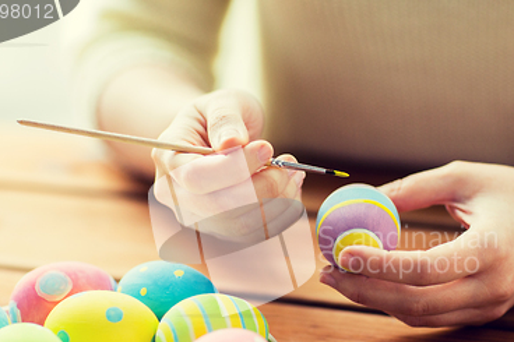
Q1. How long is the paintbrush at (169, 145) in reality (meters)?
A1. ~0.176 meters

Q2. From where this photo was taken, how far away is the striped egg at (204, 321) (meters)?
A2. ~0.507 meters

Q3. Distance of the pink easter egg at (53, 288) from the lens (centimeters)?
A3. ~53.9 centimeters

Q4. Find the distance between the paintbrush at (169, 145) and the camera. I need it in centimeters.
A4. ~54.4 centimeters

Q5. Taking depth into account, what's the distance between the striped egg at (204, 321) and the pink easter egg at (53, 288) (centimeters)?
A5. ~9.1 centimeters

